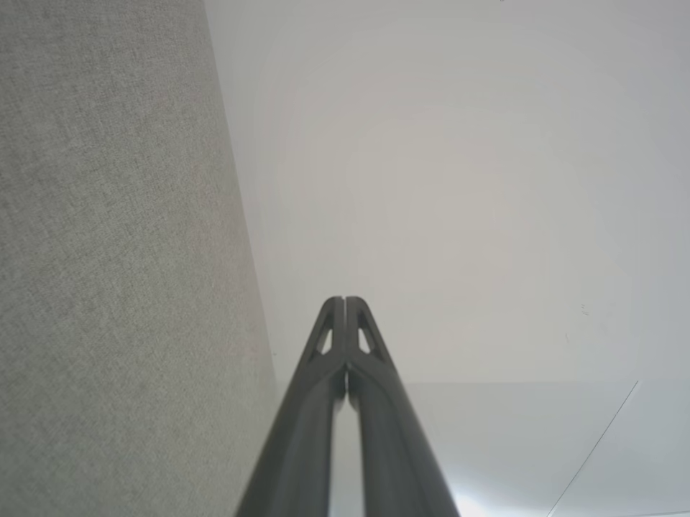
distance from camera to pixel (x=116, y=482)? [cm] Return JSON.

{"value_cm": 20.0}

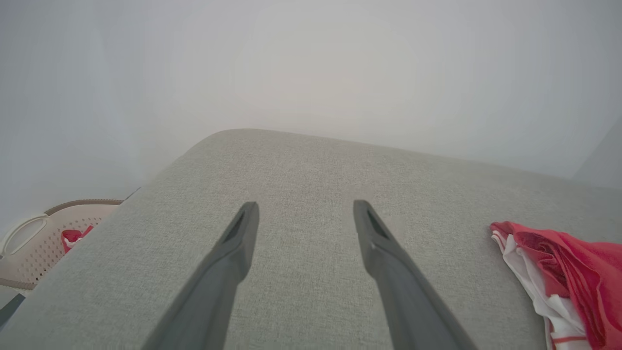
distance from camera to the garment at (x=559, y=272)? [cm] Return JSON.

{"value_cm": 21.0}

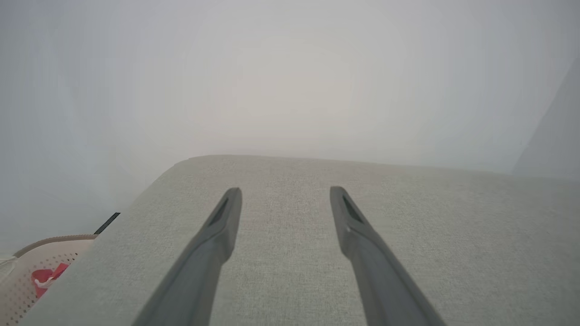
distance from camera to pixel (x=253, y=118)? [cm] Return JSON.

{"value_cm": 63.1}

